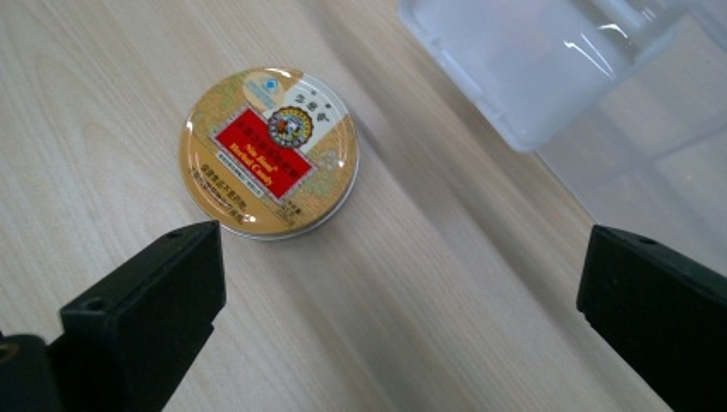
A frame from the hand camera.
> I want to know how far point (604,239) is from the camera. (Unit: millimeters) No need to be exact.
Roughly 80 mm from the viewpoint.
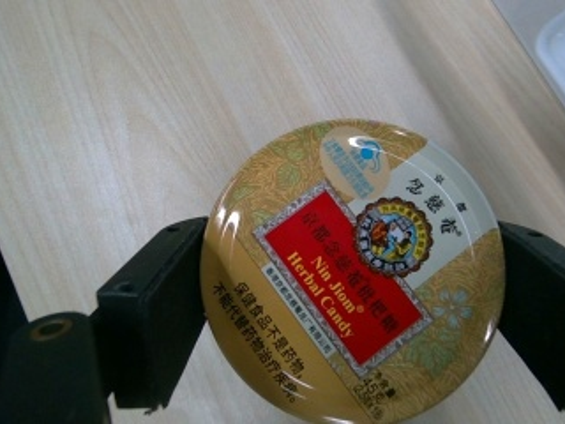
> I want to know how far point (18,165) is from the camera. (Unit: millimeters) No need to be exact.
Roughly 164 mm from the viewpoint.
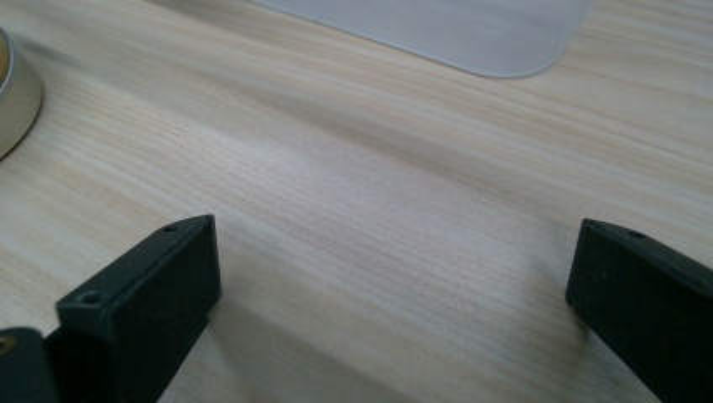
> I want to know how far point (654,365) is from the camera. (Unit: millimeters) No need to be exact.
Roughly 63 mm from the viewpoint.
